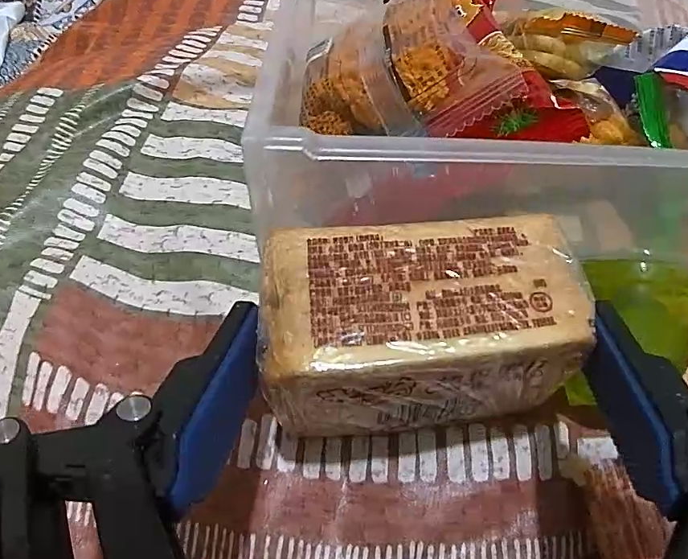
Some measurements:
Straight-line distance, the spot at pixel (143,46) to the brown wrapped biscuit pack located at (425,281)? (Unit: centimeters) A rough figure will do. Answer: 24
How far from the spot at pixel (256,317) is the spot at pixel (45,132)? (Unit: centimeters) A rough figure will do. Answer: 18
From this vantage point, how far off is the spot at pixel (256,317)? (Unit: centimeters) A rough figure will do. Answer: 11
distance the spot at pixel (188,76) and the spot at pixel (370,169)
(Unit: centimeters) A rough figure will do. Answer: 17
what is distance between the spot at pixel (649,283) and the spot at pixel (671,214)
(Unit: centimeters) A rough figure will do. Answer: 3
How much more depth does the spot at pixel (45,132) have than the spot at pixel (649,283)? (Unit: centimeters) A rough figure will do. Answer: 9
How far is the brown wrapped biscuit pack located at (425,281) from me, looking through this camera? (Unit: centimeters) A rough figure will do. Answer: 11
